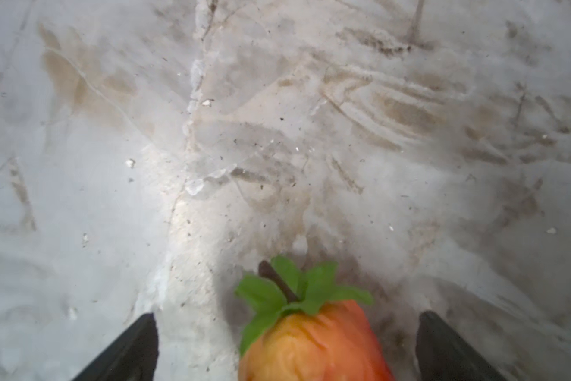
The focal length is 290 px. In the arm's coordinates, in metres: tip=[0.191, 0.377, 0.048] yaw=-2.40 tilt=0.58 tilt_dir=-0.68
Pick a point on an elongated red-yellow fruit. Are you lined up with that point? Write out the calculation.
Elongated red-yellow fruit: pixel (315, 376)
Spot straight below the gripper: (285, 327)
Offset right in the picture ~ 0.010 m
Offset up in the picture ~ -0.005 m
Picture right, in the arm's axes = (cos(yaw), sin(yaw)) = (cos(-2.40), sin(-2.40)) = (-0.737, -0.675)
Picture up, in the arm's axes = (-sin(yaw), cos(yaw)) = (0.675, -0.737)
Move = offset right * picture right + offset up * picture up = 0.010 * (-0.737, -0.675) + (-0.005) * (0.675, -0.737) = (-0.011, -0.003) m
New position = tip + move = (0.191, 0.377) + (-0.011, -0.003) = (0.180, 0.374) m
Length of the move = sqrt((-0.011)**2 + (-0.003)**2) = 0.011 m
Lined up (within 0.02 m)? 0.011 < 0.02, so yes
